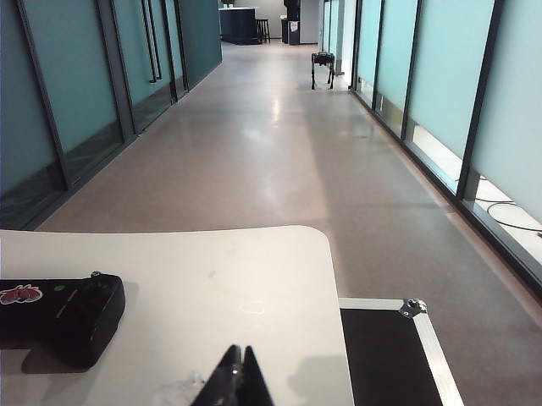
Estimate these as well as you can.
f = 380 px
Between the remote control at <63, 315> and the point at <98, 190>, how far is it? Tell me briefly.
=> Somewhere around 2.20 meters.
The remote control at <63, 315> or the point at <401, 93>, which one's closer? Answer in a sentence.
=> Pretty sure it's the remote control at <63, 315>.
what depth is the point at <273, 166> at
Tell me briefly.
=> Around 2.76 meters.
